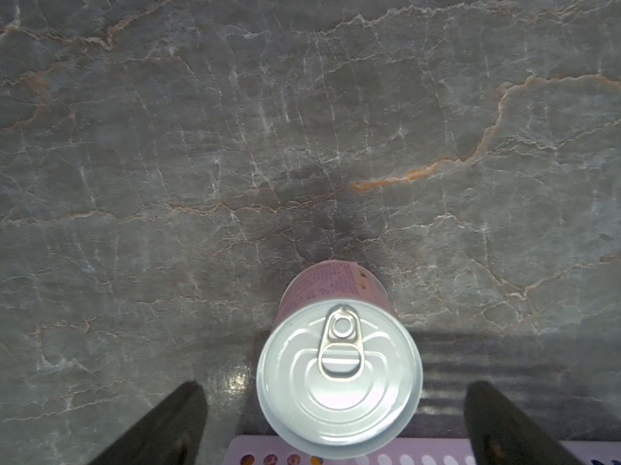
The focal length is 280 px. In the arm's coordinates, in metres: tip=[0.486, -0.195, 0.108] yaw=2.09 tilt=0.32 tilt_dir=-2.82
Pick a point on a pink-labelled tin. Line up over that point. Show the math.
Pink-labelled tin: pixel (339, 365)
Spot straight below the gripper: (326, 348)
Offset right in the picture ≈ 0.006 m
Offset up in the picture ≈ -0.008 m
Picture right, in the arm's axes = (cos(yaw), sin(yaw)) = (cos(2.09), sin(2.09)) = (-0.496, 0.868)
Picture up, in the arm's axes = (-sin(yaw), cos(yaw)) = (-0.868, -0.496)
Move = offset right × picture right + offset up × picture up = 0.006 × (-0.496, 0.868) + (-0.008) × (-0.868, -0.496) = (0.004, 0.009) m
New position = tip + move = (0.486, -0.195) + (0.004, 0.009) = (0.490, -0.186) m
Distance to move = √(0.004² + 0.009²) = 0.010 m
Lined up to begin with (within 0.02 m)? 0.010 < 0.02, so yes
